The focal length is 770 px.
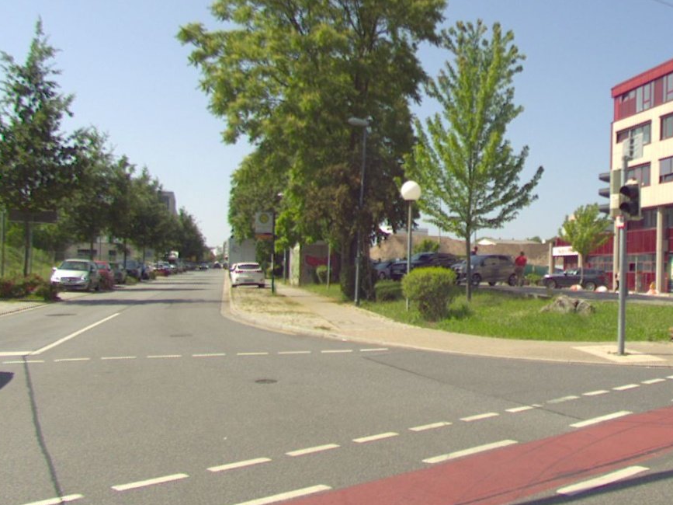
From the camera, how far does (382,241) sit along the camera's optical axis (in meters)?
26.3

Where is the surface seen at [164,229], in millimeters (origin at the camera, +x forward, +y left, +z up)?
(74662, 15663, 2051)

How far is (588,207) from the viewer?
47.3 m

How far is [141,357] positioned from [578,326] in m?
8.59

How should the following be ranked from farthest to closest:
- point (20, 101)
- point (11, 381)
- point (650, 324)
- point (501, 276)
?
point (501, 276) → point (20, 101) → point (650, 324) → point (11, 381)

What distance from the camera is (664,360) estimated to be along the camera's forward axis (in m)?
12.0

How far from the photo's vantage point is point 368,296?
26612 millimetres

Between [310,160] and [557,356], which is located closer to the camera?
[557,356]

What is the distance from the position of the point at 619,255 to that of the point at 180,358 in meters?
62.7

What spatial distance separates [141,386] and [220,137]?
1850 centimetres

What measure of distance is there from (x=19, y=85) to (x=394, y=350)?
77.3 feet

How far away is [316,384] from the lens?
1035 cm

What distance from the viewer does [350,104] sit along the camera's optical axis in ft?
94.3

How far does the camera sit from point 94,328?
65.5 feet

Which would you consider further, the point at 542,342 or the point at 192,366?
the point at 542,342

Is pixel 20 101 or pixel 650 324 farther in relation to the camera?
pixel 20 101

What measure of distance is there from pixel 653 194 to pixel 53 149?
47.6 meters

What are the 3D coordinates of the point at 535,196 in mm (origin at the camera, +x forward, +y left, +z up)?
(22930, -6074, 1654)

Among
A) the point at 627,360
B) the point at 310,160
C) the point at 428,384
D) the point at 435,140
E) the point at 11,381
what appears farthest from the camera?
the point at 310,160

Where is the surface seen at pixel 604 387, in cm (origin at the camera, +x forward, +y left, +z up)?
(952, -341, -167)

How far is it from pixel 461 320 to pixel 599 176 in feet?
19.8

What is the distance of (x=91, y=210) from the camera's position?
4515 cm

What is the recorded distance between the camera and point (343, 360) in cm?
1282
